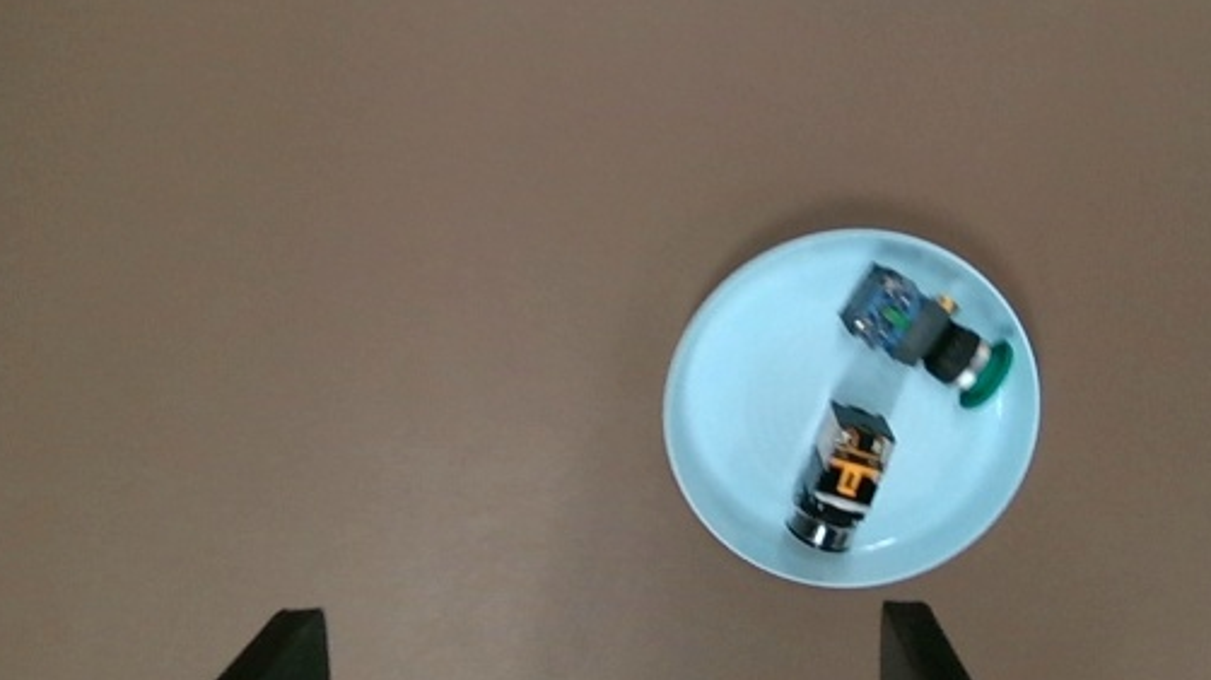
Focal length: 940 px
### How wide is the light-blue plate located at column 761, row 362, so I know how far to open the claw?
Around 18.4 centimetres, I'd say.

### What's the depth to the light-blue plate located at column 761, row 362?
About 46.8 centimetres from the camera.

